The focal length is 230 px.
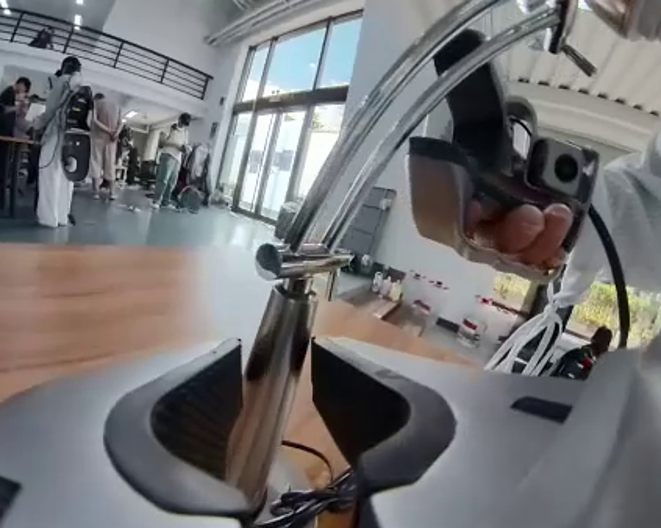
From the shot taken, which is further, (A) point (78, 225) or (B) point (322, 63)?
(B) point (322, 63)

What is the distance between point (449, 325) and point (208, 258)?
2.843m

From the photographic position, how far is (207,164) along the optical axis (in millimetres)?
4666

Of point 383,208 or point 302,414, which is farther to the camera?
point 383,208

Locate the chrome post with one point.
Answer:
(271, 350)

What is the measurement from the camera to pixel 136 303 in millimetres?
367

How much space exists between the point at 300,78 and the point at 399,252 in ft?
12.606

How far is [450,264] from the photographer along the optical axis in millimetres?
2718

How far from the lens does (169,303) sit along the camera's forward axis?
415mm

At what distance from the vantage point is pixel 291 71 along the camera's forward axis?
387.6 centimetres

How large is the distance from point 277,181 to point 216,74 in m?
3.891

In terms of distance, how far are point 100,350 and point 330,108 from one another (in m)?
4.430

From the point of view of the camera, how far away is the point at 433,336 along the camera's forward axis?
2553 mm

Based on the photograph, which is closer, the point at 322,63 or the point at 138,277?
the point at 138,277

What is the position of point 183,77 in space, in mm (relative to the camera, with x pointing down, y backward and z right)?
(-4706, -4030, -3555)

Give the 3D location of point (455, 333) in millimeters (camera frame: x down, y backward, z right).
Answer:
(830, -2724, 1467)

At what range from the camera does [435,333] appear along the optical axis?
262.9 centimetres

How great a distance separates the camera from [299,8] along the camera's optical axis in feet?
9.997
